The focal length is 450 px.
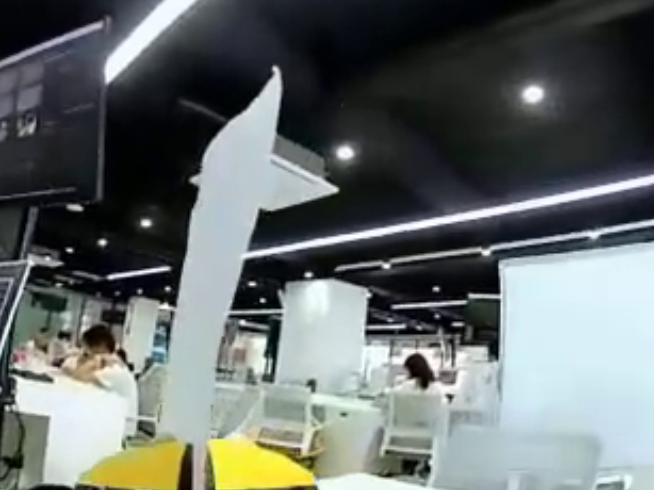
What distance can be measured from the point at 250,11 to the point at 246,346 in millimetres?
3979

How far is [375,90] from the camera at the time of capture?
10.043ft

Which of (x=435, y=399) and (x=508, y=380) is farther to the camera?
(x=435, y=399)

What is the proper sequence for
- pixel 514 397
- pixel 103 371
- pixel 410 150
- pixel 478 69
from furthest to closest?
1. pixel 410 150
2. pixel 478 69
3. pixel 103 371
4. pixel 514 397

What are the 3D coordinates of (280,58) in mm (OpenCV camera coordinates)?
(-257, -1223, 2774)

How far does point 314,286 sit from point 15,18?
13.932 ft

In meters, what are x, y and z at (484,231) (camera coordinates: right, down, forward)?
(1.884, -0.153, 5.076)

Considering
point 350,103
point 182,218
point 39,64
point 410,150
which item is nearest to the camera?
point 39,64

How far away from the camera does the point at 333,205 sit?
478.1 cm

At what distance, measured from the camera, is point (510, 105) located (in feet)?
10.115

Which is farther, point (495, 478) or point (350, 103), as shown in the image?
point (350, 103)

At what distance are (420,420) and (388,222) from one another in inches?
86.10

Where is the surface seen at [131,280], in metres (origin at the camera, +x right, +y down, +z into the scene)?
(-2.276, 0.424, 4.883)

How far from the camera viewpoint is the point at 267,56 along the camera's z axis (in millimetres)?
2752

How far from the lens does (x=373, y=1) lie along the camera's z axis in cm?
231.3

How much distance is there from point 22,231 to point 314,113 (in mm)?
2787

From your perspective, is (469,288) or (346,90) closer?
(346,90)

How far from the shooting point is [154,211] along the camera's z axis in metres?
4.843

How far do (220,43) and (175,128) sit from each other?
1.110 meters

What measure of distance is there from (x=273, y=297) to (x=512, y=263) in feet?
14.649

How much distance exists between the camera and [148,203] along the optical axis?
468.1 cm

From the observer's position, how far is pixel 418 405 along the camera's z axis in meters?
3.499

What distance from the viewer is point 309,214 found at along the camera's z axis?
4.914 metres
